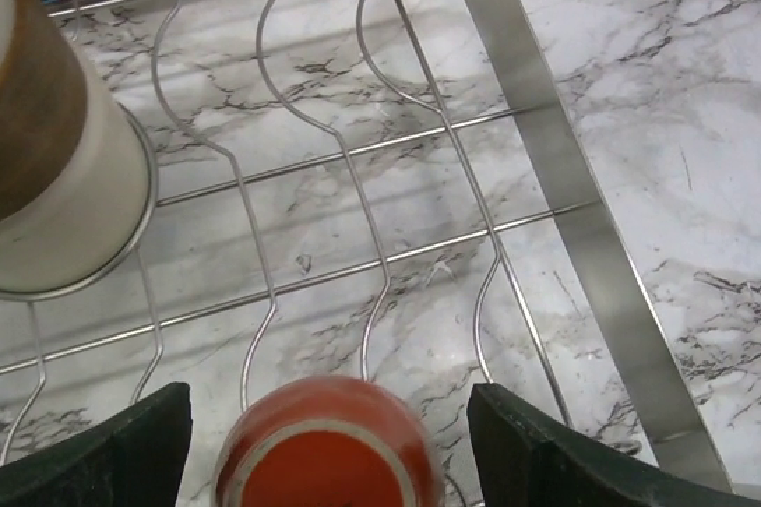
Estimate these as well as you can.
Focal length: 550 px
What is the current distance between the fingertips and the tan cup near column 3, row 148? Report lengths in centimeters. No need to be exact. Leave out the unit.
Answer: 9
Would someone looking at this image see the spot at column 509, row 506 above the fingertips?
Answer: no
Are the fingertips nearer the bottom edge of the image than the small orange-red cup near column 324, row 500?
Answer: no
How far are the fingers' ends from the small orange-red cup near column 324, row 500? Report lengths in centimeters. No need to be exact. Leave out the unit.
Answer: 4
